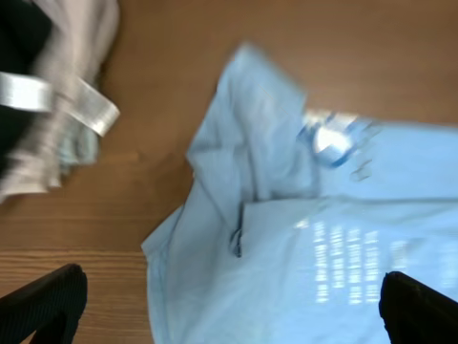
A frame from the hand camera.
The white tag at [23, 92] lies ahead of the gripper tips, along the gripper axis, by 7.7 in.
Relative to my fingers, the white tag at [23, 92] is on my left.
